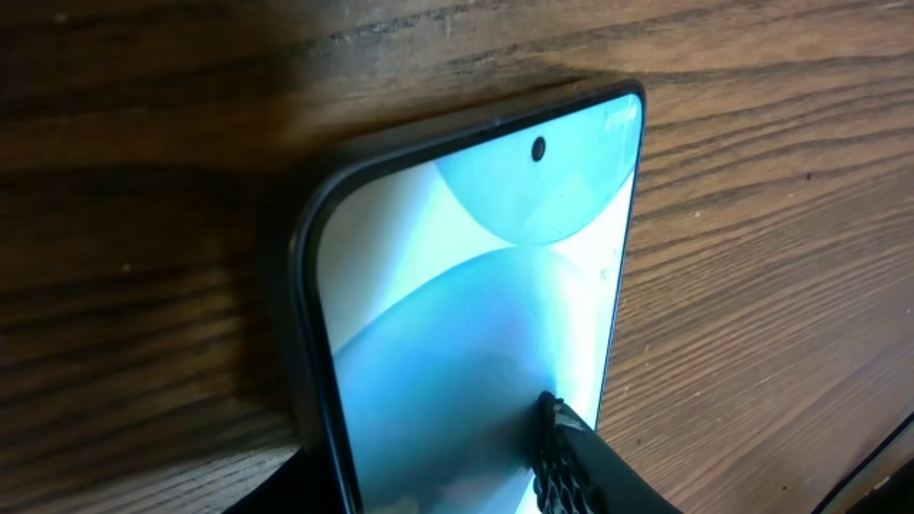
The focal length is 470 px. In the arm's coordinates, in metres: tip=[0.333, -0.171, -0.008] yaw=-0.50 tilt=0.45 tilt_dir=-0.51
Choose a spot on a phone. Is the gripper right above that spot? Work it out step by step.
Phone: pixel (449, 229)
Spot straight below the gripper: (453, 421)
Offset right in the image ~ -0.003 m
Offset up in the image ~ 0.046 m
Image right, in the arm's axes = (cos(yaw), sin(yaw)) = (cos(-0.50), sin(-0.50)) = (0.878, -0.479)
Image up, in the arm's axes = (-sin(yaw), cos(yaw)) = (0.479, 0.878)
Move = offset right * image right + offset up * image up = -0.003 * (0.878, -0.479) + 0.046 * (0.479, 0.878) = (0.019, 0.042) m
Target = tip + move = (0.333, -0.171) + (0.019, 0.042) = (0.352, -0.129) m
Distance to move = sqrt(0.019**2 + 0.042**2) = 0.046 m
Lined up (within 0.02 m)? 0.046 >= 0.02, so no
